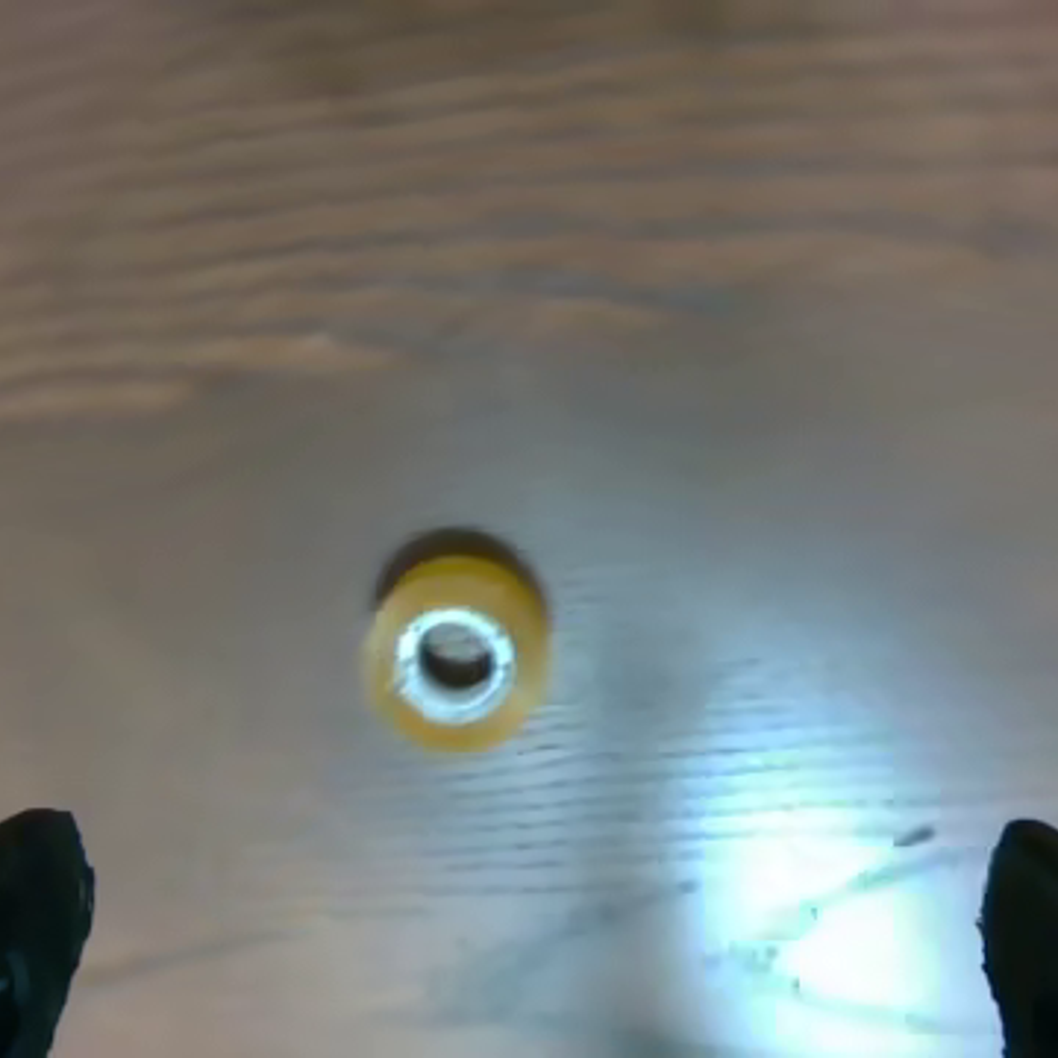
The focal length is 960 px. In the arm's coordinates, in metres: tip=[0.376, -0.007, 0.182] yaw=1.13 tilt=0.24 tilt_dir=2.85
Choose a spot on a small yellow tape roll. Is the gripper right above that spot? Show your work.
Small yellow tape roll: at (454, 639)
Going straight down, the gripper lands at: (547, 504)
Offset right in the picture ≈ -0.027 m
Offset up in the picture ≈ -0.043 m
Picture right, in the arm's axes = (cos(yaw), sin(yaw)) = (cos(1.13), sin(1.13)) = (0.427, 0.904)
Picture up, in the arm's axes = (-sin(yaw), cos(yaw)) = (-0.904, 0.427)
Move = offset right × picture right + offset up × picture up = -0.027 × (0.427, 0.904) + (-0.043) × (-0.904, 0.427) = (0.027, -0.043) m
New position = tip + move = (0.376, -0.007) + (0.027, -0.043) = (0.403, -0.050) m
Distance to move = √(0.027² + (-0.043)²) = 0.051 m
Lined up (within 0.02 m)? 0.051 ≥ 0.02, so no
